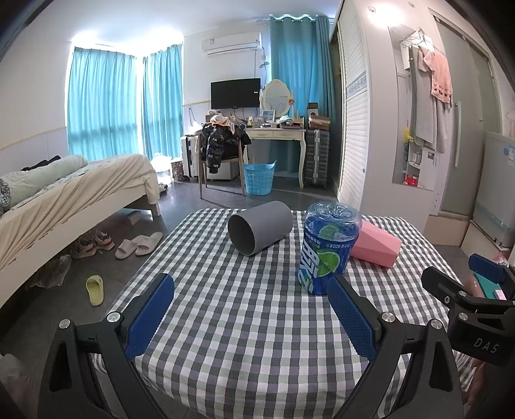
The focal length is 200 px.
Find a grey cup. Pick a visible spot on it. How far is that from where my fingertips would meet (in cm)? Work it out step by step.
Where the fingertips would meet: pixel (249, 272), depth ≈ 13.1 cm
Grey cup: pixel (260, 227), depth ≈ 30.1 cm
Forward = object depth − fingertip depth = 30.1 − 13.1 = 17.0 cm
Right of the fingertips ≈ 1.5 cm
Down from the fingertips ≈ -2.4 cm
Total distance = √(forward² + right² + down²) = √(17.0² + 1.5² + (-2.4)²) = 17.2 cm
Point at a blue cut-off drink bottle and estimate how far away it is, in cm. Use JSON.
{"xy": [328, 251], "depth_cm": 20.8}
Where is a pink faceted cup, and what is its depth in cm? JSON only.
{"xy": [377, 245], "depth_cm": 26.4}
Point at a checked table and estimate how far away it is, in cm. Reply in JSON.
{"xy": [245, 322], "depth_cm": 20.7}
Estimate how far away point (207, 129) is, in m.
1.651
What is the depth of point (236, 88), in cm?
231.9
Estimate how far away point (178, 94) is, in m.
2.690
